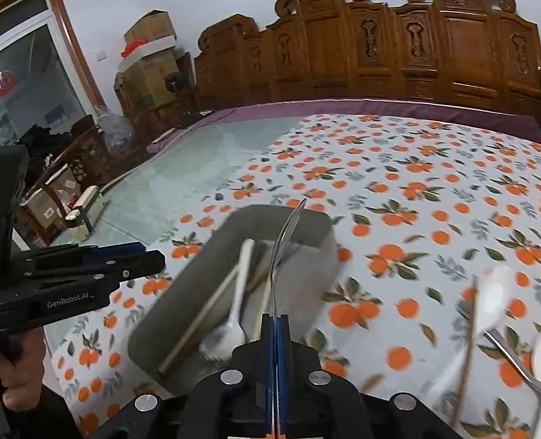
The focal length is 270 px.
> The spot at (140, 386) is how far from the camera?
Approximately 21.4 cm.
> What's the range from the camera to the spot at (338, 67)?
I'd estimate 117.2 cm.
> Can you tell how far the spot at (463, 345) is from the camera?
The camera is 16.2 cm from the spot at (463, 345).
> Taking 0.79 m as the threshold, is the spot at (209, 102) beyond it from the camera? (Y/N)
Y.
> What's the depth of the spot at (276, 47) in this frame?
About 133.0 cm.
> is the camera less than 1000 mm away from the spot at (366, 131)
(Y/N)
Y.
